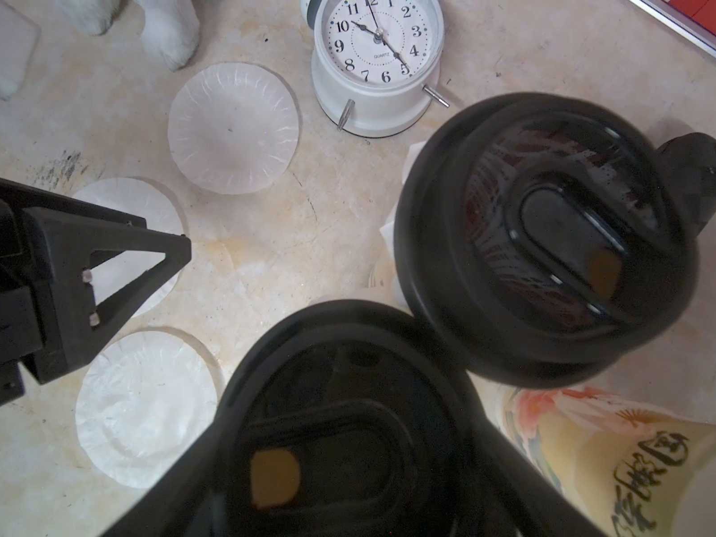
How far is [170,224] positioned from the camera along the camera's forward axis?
24.6cm

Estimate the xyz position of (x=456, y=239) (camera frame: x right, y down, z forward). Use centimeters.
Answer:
(2.3, -0.6, 7.1)

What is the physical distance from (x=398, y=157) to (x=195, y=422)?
0.874ft

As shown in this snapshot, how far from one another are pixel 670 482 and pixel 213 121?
332mm

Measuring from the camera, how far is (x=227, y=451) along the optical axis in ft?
0.268

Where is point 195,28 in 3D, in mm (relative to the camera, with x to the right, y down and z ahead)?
(-142, -194, 251)

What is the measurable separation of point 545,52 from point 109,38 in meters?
0.382

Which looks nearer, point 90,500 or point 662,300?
point 662,300

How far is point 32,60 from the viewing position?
0.247 m

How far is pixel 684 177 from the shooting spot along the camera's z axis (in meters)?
0.235

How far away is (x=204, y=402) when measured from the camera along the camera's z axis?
243mm

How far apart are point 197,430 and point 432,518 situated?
0.739 ft

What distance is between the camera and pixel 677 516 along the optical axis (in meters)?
0.109

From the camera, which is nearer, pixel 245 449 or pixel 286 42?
pixel 245 449

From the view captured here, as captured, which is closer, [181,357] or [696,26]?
[181,357]

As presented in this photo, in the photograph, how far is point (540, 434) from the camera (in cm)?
18.9

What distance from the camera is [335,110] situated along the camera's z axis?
258mm

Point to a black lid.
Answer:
(330, 442)
